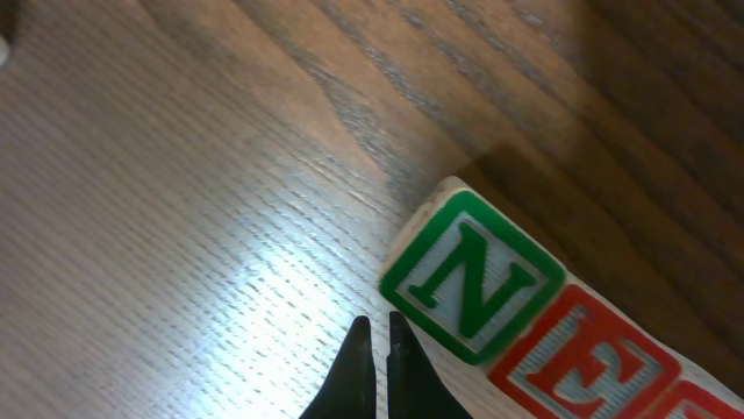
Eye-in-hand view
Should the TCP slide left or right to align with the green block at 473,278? Confirmed: right.
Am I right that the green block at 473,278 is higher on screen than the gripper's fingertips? Yes.
